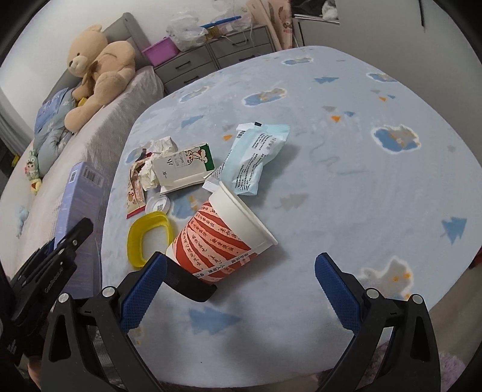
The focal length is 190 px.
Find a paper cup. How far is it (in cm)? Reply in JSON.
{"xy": [223, 236], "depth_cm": 12.9}
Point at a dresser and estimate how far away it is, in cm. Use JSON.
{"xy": [235, 48], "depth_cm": 104.1}
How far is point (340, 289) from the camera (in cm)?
7.6
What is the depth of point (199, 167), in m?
0.23
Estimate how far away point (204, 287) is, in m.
0.14
